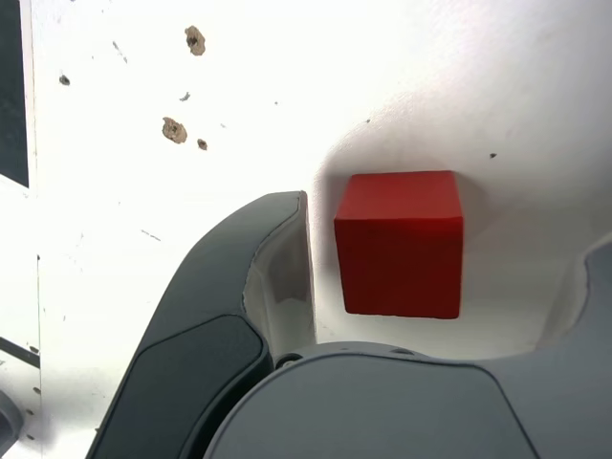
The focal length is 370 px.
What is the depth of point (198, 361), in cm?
7.0
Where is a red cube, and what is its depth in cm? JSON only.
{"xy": [399, 242], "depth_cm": 11.8}
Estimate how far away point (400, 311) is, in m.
0.13
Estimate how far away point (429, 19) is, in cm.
12.1
